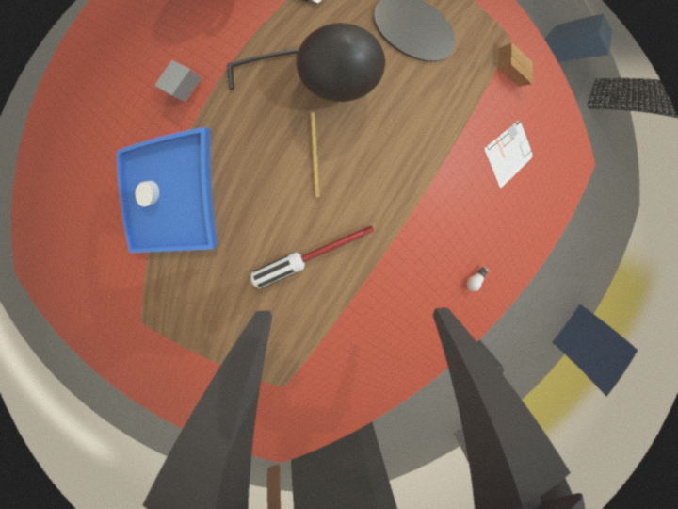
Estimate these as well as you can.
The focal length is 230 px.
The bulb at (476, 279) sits 24.3cm from the camera.
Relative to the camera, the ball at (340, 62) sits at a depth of 10.6cm.
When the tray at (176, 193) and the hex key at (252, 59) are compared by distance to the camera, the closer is the hex key.
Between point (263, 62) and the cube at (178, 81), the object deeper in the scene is point (263, 62).
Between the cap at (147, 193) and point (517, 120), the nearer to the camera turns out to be the cap at (147, 193).
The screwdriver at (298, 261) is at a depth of 19.9cm.
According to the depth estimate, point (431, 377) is 32.8cm from the camera.
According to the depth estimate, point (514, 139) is 19.7cm from the camera.
